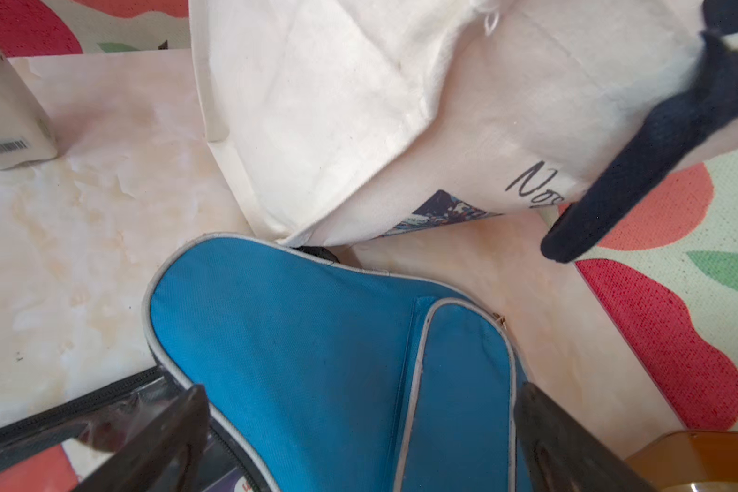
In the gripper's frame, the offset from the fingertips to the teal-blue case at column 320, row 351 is 2.4 cm left, 6.2 cm down and 7.7 cm forward.
